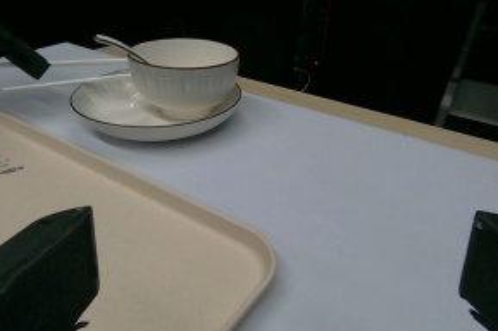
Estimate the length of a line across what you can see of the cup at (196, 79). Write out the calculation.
Physical span ≈ 10.3 cm
Opposite edges: (131, 79), (235, 79)
Apparent span = 235 − 131 = 104 px
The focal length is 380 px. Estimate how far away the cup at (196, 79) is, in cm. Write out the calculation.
Depth = focal length × physical span / apparent span = 380 × 10.3 / 104 = 37.6 cm
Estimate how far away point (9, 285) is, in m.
0.062
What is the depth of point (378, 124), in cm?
42.7
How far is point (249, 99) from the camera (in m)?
0.462
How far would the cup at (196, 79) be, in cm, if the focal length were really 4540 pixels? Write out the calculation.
Depth = focal length × physical span / apparent span = 4540 × 10.3 / 104 = 449.6 cm
